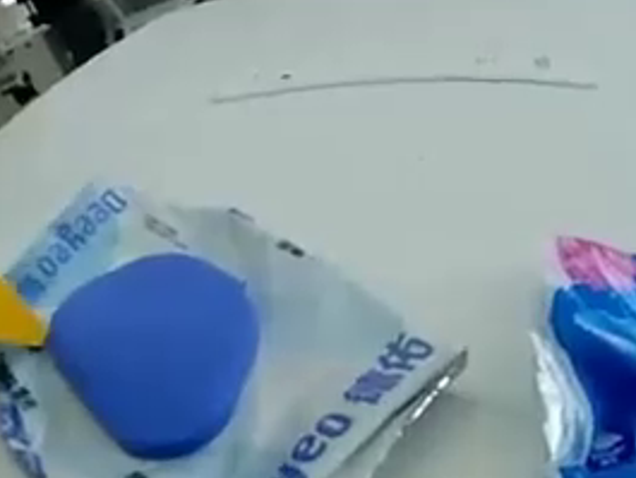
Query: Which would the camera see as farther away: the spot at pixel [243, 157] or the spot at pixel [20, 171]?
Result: That's the spot at pixel [20, 171].
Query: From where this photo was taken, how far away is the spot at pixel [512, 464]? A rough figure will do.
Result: The spot at pixel [512, 464] sits about 12 cm away.
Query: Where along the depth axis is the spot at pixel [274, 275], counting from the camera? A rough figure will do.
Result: Maybe 18 cm.
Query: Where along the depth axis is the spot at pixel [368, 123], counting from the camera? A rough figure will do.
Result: It's roughly 30 cm from the lens.
